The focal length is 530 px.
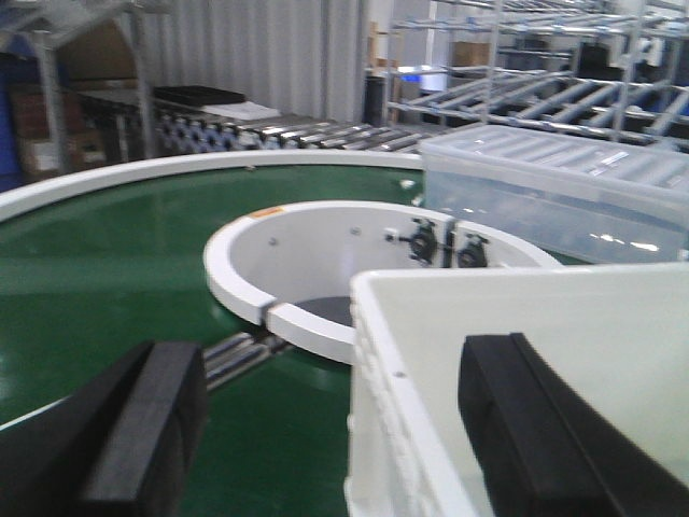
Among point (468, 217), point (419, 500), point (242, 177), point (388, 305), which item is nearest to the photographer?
point (419, 500)

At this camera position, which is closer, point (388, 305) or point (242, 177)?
point (388, 305)

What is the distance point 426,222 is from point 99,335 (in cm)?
70.6

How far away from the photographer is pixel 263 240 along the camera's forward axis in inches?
44.84

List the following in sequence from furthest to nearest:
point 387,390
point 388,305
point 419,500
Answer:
point 388,305
point 387,390
point 419,500

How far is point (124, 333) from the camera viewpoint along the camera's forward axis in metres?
0.77

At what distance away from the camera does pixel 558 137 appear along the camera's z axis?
137.5cm

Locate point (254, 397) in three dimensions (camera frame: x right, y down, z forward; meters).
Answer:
(-0.091, 0.198, 0.647)

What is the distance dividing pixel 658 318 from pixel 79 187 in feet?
4.21

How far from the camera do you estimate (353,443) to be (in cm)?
48.0

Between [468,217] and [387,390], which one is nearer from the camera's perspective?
[387,390]

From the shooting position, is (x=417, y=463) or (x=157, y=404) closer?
(x=157, y=404)

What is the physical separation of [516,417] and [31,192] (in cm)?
137.3

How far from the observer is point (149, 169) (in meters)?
1.51

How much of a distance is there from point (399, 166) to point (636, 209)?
0.84 meters

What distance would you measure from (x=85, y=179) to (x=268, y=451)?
3.438 feet

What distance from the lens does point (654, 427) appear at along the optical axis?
55.0 cm

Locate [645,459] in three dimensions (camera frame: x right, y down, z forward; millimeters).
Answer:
(49, 35, 82)

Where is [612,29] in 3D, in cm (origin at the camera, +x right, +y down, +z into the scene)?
(112.0, -81.4, 211.3)

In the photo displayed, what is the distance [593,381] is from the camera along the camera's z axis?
518 mm

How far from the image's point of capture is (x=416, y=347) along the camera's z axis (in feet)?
1.57

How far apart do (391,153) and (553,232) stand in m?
0.76

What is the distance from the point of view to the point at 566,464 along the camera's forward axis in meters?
0.08
